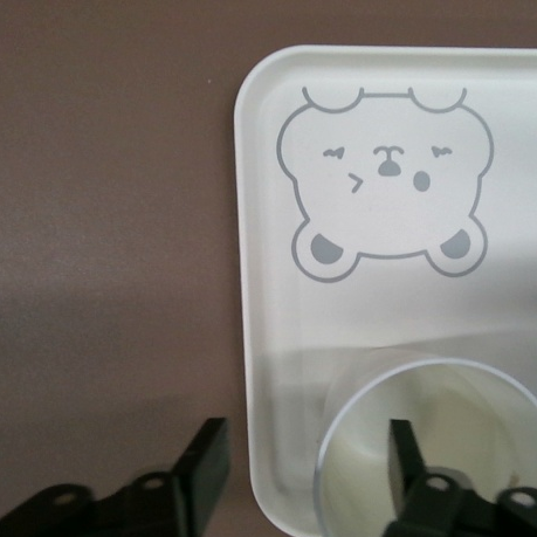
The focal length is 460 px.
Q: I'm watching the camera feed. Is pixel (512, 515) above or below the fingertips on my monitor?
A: below
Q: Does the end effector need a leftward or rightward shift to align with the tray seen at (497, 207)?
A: right
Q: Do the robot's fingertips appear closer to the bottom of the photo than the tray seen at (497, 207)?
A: yes
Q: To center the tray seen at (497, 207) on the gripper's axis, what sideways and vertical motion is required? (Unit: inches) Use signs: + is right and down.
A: (3.5, -3.7)
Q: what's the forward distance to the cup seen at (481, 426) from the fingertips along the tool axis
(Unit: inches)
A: 0.9
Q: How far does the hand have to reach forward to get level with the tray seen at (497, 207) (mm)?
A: 62
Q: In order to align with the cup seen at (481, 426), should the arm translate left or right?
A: right
